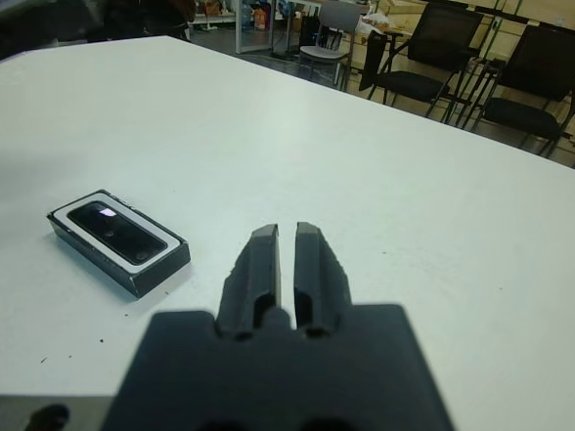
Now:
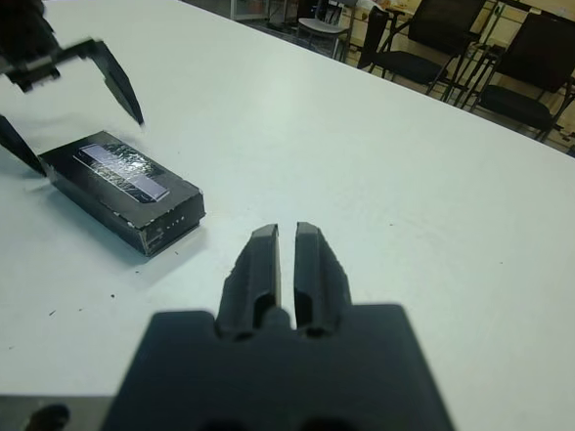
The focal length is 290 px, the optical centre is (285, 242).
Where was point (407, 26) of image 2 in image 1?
[406, 47]
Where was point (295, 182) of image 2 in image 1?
[289, 212]
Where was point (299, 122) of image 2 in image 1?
[295, 152]
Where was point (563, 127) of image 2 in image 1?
[572, 135]
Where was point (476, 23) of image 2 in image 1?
[475, 39]
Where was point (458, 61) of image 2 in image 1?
[459, 76]
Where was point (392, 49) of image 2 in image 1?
[393, 69]
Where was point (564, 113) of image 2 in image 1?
[572, 121]
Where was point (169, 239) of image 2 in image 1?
[159, 281]
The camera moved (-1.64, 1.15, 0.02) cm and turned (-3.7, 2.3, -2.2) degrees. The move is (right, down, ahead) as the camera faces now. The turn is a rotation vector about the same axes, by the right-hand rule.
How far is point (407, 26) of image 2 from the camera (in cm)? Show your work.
In image 1: (406, 47)
Lens distortion: small
Corrected for the turn = (406, 47) rotated by (3.7, -2.3, 2.2) degrees = (406, 27)
Disparity in x = 406 - 407 = -1 px, too small to triangulate
Depth by eye ≈ 234.3 cm
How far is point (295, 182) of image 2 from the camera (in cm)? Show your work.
In image 1: (289, 212)
Lens distortion: small
Corrected for the turn = (289, 212) rotated by (3.7, -2.3, 2.2) degrees = (279, 193)
Disparity in x = 279 - 295 = -16 px
Pixels from centre = 279 - 285 = -6 px
Depth = (focal length × move right - pixels from centre × move ahead) / disparity = (290 × (-1.64) - (-6) × 0.02) / (-16) = (-475.6 - (-0.12)) / (-16) = -475.48 / (-16) = 29.7 cm
